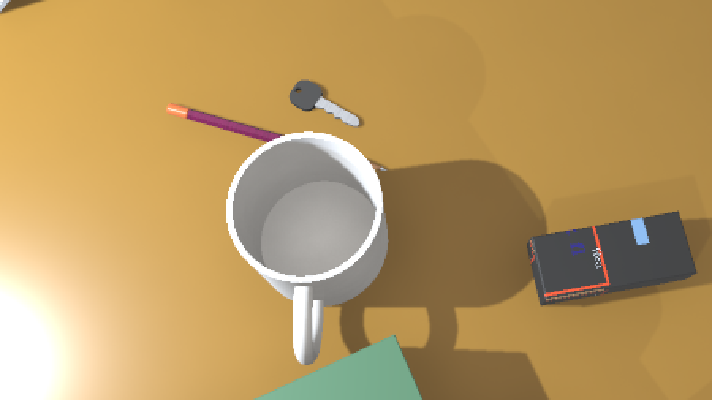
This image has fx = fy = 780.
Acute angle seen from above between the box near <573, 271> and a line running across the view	9 degrees
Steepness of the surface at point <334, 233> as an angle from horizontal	0 degrees
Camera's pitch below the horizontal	74 degrees
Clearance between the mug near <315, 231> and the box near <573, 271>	8.4 centimeters
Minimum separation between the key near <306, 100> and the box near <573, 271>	13.0 centimeters
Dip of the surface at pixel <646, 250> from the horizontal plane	0 degrees
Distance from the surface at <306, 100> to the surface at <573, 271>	19.9 centimeters
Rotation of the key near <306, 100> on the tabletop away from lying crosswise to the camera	32 degrees
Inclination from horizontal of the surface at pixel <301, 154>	90 degrees
